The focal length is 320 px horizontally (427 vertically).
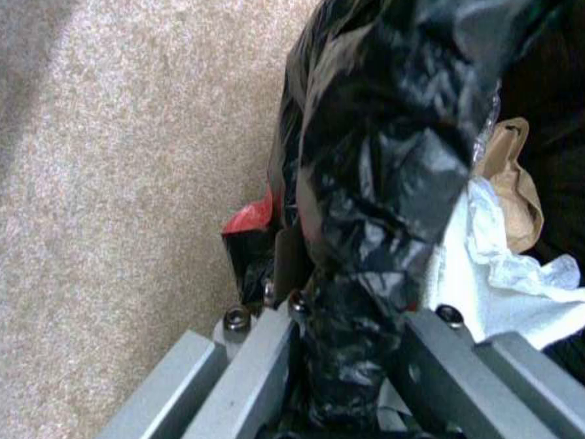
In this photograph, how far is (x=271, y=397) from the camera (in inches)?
2.96

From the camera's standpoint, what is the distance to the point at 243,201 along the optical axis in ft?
1.048

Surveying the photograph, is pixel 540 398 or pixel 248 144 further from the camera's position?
pixel 248 144

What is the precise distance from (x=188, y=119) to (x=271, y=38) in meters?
0.128

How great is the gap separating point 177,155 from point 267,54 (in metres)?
0.140

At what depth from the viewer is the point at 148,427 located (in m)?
0.063

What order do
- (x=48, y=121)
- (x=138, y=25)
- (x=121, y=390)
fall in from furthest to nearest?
(x=138, y=25) → (x=48, y=121) → (x=121, y=390)

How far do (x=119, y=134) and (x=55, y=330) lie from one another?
0.140 metres

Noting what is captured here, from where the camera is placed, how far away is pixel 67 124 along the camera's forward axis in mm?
294

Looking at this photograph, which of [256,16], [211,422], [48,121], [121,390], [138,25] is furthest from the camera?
[256,16]

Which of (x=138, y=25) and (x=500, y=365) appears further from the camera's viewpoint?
(x=138, y=25)

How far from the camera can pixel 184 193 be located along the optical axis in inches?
12.07

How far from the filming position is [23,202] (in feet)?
0.880

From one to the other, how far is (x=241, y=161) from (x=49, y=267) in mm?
181

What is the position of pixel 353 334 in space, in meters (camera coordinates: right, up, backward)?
(0.014, -0.020, -0.075)

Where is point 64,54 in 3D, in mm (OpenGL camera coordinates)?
(-224, 121, -310)

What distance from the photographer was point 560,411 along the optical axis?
66 millimetres

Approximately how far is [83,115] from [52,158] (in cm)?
4.1

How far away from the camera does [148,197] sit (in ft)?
0.975

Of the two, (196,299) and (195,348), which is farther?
(196,299)

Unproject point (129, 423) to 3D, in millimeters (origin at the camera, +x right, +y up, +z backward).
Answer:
(-33, -31, -64)

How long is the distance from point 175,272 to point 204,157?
0.091m

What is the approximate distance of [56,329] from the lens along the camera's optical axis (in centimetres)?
25.1
